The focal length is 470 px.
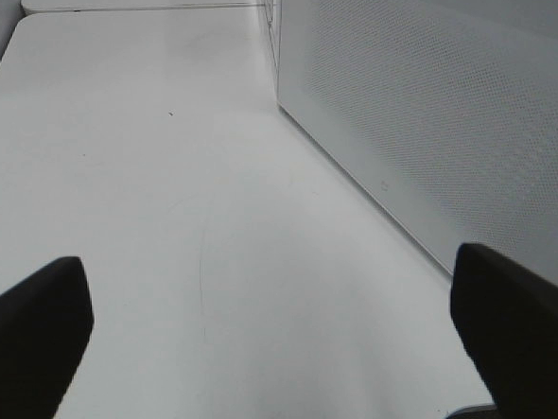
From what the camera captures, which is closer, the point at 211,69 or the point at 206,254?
the point at 206,254

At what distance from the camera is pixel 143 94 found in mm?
555

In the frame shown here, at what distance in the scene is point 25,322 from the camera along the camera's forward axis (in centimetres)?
9.3

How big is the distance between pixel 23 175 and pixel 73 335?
422 mm

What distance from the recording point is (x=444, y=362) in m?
0.37

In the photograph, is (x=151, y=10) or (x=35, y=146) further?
(x=151, y=10)

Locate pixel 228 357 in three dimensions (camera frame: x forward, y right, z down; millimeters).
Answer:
(365, -39, 114)

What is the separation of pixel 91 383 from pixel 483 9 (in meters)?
0.36

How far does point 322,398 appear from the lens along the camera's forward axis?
13.73 inches

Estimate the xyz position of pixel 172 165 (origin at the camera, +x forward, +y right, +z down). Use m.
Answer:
(0.486, -0.111, -0.047)

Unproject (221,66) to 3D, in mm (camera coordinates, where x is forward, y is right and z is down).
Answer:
(593, -73, -183)

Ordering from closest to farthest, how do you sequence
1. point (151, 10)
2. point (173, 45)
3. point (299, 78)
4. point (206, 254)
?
point (206, 254) → point (299, 78) → point (173, 45) → point (151, 10)

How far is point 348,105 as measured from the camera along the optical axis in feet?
1.36

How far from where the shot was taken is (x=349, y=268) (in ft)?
1.36

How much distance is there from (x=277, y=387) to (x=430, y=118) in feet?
0.74

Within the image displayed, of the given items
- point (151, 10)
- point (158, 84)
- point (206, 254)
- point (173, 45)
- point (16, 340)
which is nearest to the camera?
point (16, 340)

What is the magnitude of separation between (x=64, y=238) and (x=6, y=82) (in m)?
0.26

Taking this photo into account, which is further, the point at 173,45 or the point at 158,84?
the point at 173,45

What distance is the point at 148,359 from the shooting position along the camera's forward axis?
362mm

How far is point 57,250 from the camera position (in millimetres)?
420

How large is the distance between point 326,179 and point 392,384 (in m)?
0.21

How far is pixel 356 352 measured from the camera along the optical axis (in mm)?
371

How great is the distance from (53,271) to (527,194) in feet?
0.92
